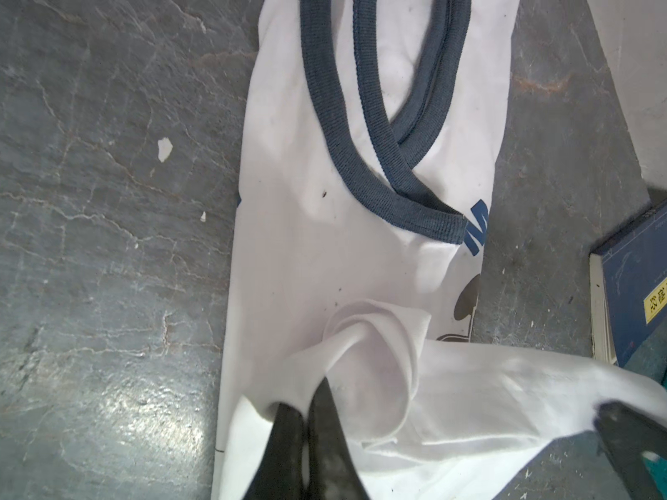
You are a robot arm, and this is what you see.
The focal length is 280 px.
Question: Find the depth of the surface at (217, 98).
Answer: Its depth is about 13 cm.

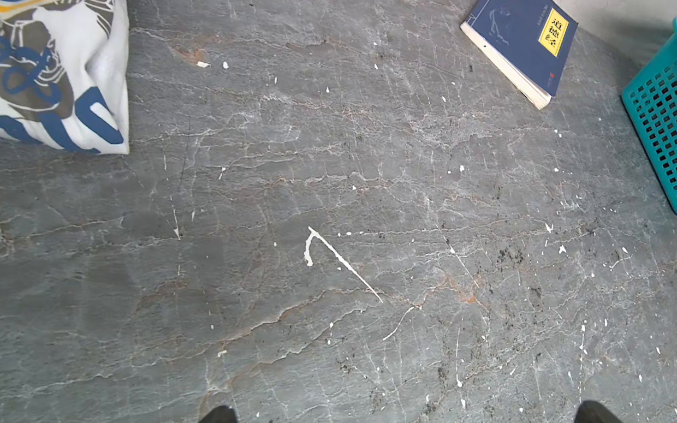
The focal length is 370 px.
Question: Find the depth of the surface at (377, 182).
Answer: Its depth is about 29 cm.

